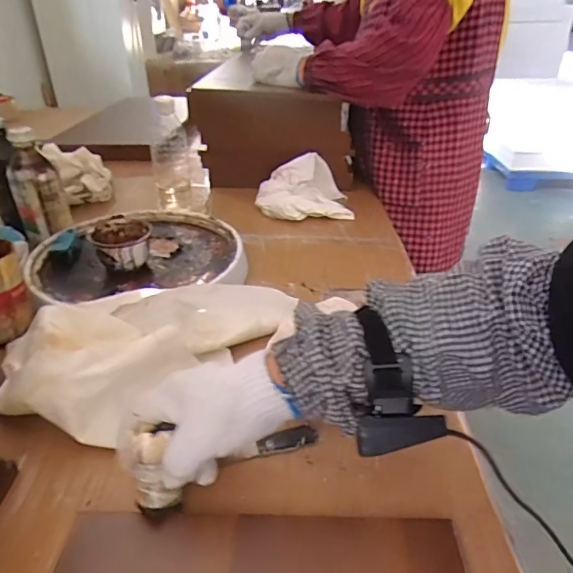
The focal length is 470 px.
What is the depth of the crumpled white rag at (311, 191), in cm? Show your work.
Edge pixels: (256, 196), (346, 196)
Physical size ≈ 17.6 cm
Apparent size = 346 - 256 = 90 px
Depth = focal length * physical size / apparent size = 470 * 17.6 / 90 = 91.9 cm
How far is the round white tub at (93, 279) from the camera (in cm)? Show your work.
Edge pixels: (25, 267), (242, 240)
Physical size ≈ 31.9 cm
Apparent size = sqrt((242 - 25)^2 + (267 - 240)^2) = 219 px
Depth = focal length * physical size / apparent size = 470 * 31.9 / 219 = 68.5 cm
